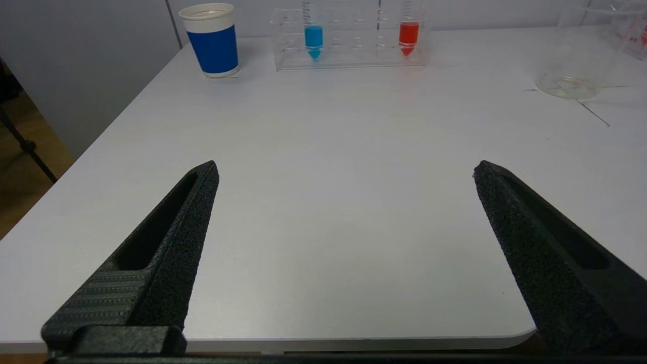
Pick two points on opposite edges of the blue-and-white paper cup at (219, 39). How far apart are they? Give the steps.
Real size ≈ 6.4 cm
Opposite edges: (191, 42), (235, 38)
Size in the image = sqrt((235 - 191)^2 + (42 - 38)^2) = 44 px
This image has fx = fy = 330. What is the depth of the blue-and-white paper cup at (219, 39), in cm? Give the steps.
Distance from the camera = focal length * real size / size in the image = 330 * 6.4 / 44 = 48.0 cm
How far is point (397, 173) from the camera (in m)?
0.33
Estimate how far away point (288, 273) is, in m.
0.24
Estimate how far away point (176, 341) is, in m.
0.06
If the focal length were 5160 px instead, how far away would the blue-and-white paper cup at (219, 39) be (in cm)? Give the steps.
Distance from the camera = focal length * real size / size in the image = 5160 * 6.4 / 44 = 750.5 cm
